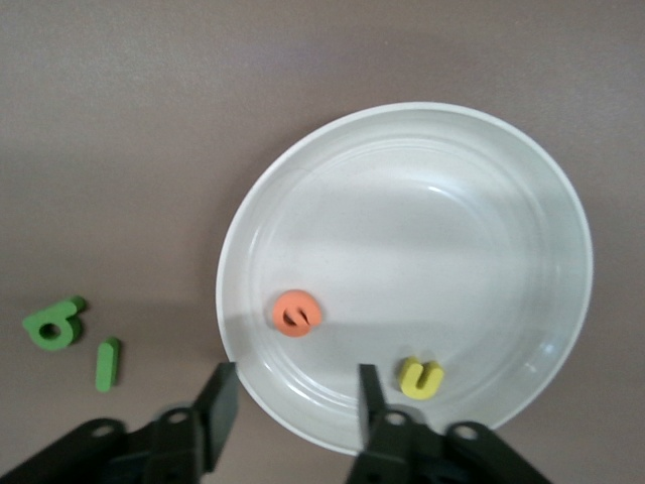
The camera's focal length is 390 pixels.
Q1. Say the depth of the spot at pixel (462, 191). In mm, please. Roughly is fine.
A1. 212 mm

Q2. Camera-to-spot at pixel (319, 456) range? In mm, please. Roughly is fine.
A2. 257 mm

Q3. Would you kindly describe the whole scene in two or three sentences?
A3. A round white plate rests on a plain brownish surface, with an orange piece and a yellow piece shaped like letters on it. Two green pieces lie on the surface to the left of the plate. The black jaws of a gripper reach in from the bottom of the view.

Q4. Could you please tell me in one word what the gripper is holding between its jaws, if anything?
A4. Nothing

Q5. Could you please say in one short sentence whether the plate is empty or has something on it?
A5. The plate has something on it.

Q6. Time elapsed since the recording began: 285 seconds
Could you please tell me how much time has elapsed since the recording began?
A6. 285 seconds

